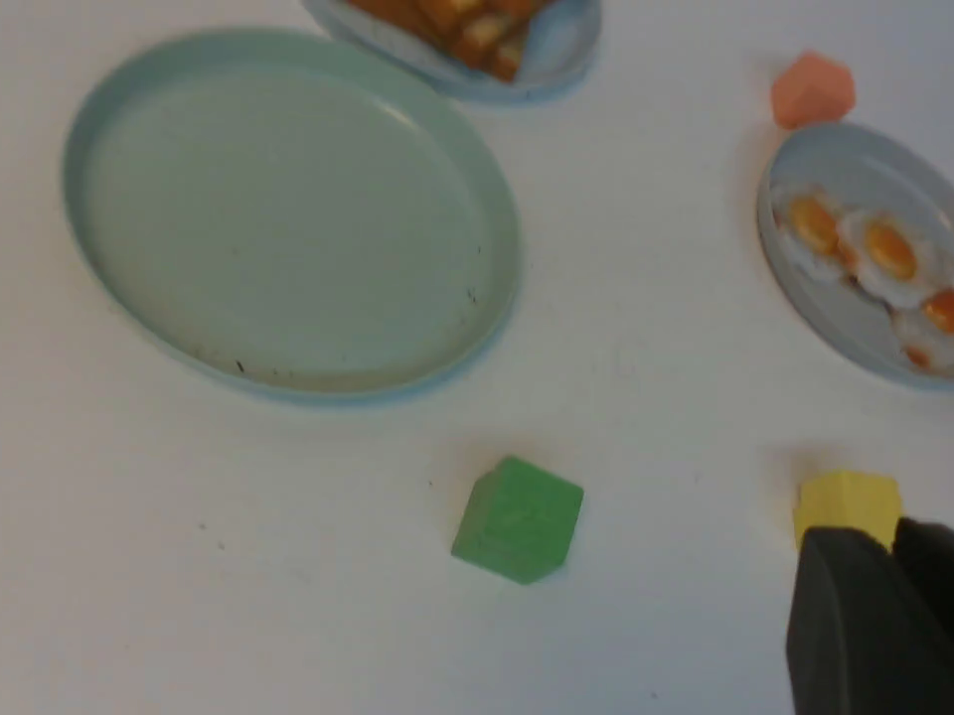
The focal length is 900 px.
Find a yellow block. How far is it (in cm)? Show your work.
Pixel: (848, 500)
Opposite edges: (793, 510), (902, 510)
Size in pixels = 902 − 793 = 109 px
True size ≈ 4.8 cm
Depth = focal length × true size ÷ size in pixels = 900 × 4.8 ÷ 109 = 39.6 cm
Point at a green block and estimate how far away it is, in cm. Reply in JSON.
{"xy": [516, 518], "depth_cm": 32.2}
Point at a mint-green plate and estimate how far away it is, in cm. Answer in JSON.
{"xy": [287, 217], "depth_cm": 37.9}
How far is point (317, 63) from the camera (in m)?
0.415
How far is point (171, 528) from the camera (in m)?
0.306
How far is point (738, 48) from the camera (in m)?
0.597
